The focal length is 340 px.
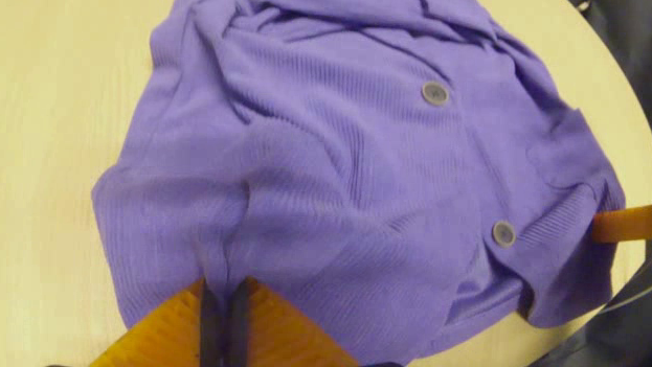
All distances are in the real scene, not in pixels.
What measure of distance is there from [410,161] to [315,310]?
130 millimetres

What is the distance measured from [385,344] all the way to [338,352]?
0.284 feet

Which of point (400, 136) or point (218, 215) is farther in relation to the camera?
point (400, 136)

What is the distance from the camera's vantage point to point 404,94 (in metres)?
0.249

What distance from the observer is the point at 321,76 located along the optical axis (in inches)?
9.25

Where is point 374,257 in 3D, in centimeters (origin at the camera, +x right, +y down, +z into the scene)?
(2.8, 4.5, 17.7)

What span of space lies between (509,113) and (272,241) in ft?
0.840

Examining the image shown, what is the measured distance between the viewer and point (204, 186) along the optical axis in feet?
0.594

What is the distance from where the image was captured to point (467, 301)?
207 mm

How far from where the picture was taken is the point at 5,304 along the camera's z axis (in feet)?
0.425

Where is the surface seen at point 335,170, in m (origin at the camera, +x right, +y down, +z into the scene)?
(0.006, -0.009, 0.208)

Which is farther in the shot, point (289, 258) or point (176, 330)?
point (289, 258)

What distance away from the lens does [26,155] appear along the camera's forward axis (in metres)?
0.169

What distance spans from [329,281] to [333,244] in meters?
0.023

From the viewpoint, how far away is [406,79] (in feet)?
0.844

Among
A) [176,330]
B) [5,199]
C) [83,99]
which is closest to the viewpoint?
[176,330]

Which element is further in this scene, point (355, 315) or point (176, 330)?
point (355, 315)

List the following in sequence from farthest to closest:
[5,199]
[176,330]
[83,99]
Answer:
1. [83,99]
2. [5,199]
3. [176,330]

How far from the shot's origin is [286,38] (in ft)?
0.820

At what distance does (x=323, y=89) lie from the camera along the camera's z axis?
0.234 metres

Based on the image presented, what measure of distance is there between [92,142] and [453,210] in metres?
0.259

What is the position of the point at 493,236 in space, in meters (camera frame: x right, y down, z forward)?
(0.130, 0.047, 0.230)

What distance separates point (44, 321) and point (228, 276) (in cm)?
12.9
